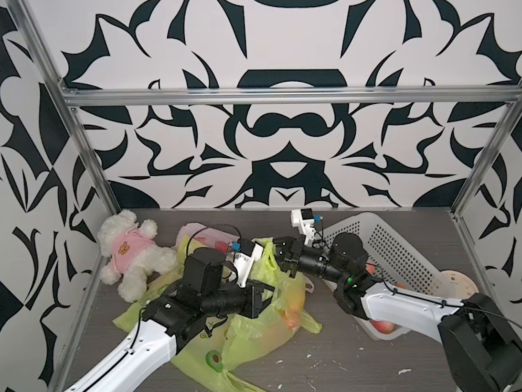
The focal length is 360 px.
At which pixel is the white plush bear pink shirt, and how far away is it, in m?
(133, 249), 1.004 m
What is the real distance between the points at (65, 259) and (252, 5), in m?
0.795
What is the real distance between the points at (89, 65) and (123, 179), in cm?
36.4
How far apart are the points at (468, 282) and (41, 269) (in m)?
1.128
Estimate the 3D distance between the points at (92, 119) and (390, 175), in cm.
90.9
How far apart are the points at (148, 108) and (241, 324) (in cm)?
65.0
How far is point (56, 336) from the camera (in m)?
0.949
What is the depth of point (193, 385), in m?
0.847
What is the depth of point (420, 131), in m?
1.048
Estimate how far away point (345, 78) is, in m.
0.933
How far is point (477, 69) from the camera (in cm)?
90.0
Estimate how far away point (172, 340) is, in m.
0.534
